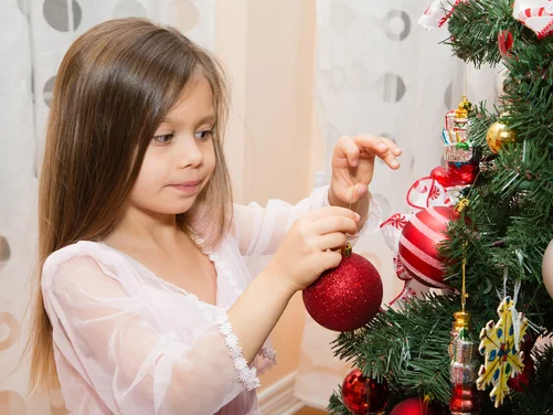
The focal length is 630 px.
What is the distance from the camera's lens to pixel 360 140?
2.99 ft

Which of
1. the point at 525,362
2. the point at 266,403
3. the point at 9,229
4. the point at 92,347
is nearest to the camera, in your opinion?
the point at 525,362

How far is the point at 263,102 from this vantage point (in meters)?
1.76

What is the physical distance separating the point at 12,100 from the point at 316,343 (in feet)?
3.66

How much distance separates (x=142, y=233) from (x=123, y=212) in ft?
0.17

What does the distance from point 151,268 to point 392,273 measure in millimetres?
863

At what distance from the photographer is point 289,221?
3.98 ft

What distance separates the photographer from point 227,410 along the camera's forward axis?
101 centimetres

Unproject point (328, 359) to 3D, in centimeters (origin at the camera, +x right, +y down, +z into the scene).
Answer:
(15, 45, 185)

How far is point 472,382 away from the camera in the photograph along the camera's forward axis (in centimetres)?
64

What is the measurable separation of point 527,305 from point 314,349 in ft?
4.10

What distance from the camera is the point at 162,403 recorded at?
0.78 m

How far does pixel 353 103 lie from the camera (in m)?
1.65

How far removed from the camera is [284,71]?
1824 millimetres

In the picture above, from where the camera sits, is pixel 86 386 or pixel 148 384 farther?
pixel 86 386

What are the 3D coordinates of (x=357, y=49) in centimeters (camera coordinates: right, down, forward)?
(21, -41, 162)

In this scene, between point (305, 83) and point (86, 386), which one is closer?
point (86, 386)

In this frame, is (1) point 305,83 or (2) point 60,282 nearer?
(2) point 60,282

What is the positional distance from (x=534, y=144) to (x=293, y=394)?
1.53 meters

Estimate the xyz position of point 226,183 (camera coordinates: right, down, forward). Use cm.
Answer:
(-9, -4, 116)

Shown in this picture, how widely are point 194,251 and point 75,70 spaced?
0.36 m

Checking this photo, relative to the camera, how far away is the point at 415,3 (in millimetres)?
1544

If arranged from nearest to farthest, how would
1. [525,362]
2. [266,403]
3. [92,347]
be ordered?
1. [525,362]
2. [92,347]
3. [266,403]
